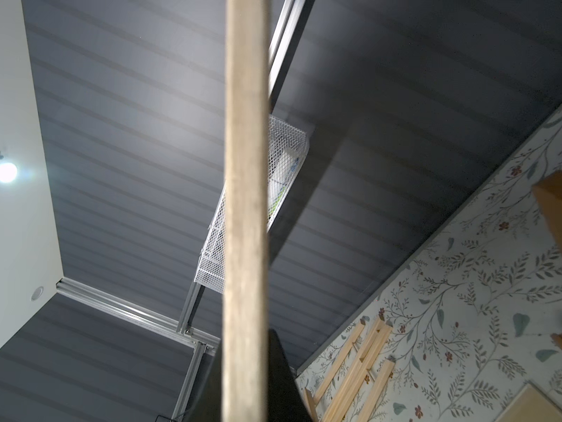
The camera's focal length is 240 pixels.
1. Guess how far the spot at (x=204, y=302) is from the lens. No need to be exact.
Somewhere near 77 centimetres.
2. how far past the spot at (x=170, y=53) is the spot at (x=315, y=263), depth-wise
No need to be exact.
24 centimetres, approximately.
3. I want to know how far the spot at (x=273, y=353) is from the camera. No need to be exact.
Somewhere near 8 centimetres.
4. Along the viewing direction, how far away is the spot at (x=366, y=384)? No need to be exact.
57 centimetres from the camera.
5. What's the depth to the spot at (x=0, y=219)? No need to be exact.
Looks like 47 centimetres.
